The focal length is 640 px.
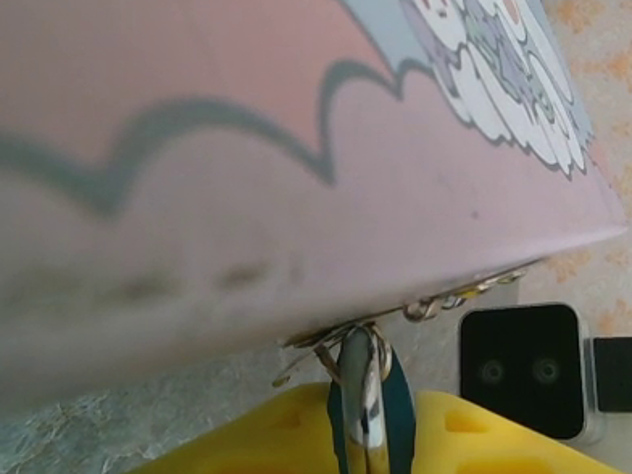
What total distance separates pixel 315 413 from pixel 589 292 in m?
0.637

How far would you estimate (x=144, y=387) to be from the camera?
0.613 ft

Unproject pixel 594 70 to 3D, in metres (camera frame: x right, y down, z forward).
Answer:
(0.312, -0.187, 0.675)

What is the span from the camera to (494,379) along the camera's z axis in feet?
0.668

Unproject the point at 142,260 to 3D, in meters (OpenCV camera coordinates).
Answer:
(-0.010, 0.001, 0.040)

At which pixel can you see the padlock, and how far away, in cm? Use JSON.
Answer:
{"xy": [397, 436], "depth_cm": 7.9}

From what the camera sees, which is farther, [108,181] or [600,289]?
[600,289]

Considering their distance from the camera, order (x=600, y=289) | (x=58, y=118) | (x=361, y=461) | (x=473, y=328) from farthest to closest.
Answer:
1. (x=600, y=289)
2. (x=473, y=328)
3. (x=361, y=461)
4. (x=58, y=118)

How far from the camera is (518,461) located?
2.82 inches

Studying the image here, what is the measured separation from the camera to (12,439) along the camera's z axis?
0.497ft

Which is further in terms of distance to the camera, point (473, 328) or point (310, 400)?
point (473, 328)

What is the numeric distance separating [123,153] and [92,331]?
1.1 centimetres

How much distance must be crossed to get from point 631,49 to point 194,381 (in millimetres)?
646

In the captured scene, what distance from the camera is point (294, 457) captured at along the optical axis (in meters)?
0.075

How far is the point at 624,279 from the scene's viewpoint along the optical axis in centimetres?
63.6

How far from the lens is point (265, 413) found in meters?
0.085

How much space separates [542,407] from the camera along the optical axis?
19.4cm

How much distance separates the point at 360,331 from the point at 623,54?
0.707 meters
